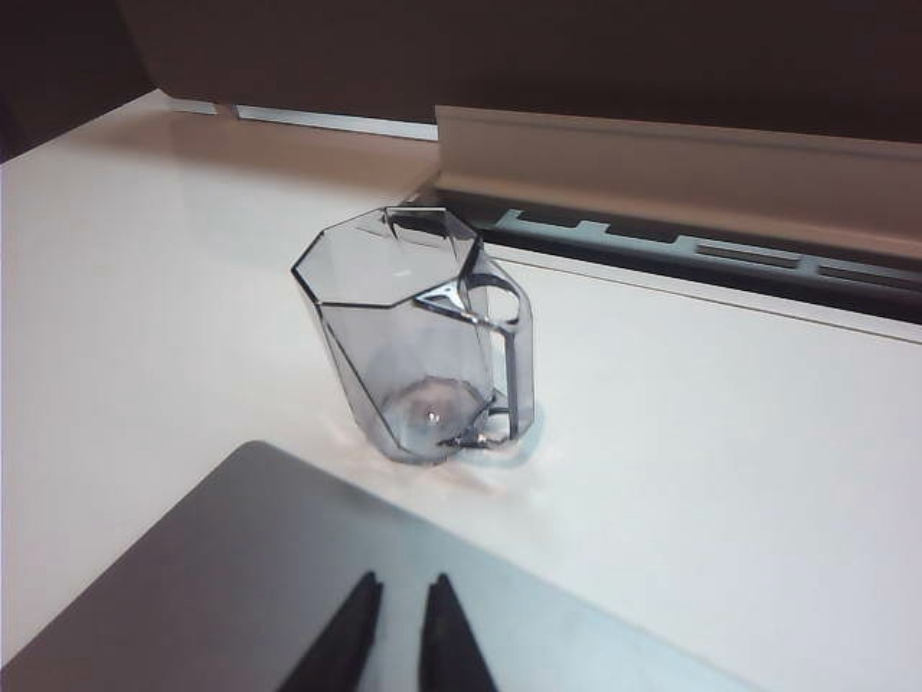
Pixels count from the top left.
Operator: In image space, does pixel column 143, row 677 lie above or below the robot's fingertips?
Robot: Below
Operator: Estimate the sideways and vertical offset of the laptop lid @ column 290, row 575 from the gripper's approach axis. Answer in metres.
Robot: 0.063 metres to the left and 0.129 metres down
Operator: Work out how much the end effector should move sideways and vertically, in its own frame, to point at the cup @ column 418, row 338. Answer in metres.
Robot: 0.014 metres to the left and 0.051 metres down
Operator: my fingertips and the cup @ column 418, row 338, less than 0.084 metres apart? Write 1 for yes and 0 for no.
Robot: 0
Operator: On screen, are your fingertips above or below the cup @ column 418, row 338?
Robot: Below
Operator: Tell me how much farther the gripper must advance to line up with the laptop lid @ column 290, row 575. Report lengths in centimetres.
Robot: Approximately 10.8 centimetres
